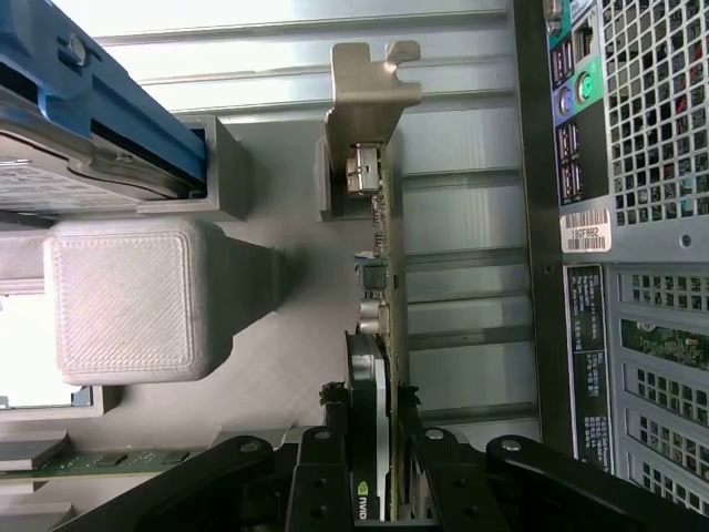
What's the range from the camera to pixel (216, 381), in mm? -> 215 millimetres.
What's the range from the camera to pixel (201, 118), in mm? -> 175 millimetres.
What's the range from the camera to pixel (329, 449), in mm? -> 98 millimetres.
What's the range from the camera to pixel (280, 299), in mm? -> 216 millimetres.
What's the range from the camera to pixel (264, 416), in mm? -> 216 millimetres.
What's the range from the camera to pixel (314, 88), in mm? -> 220 millimetres.
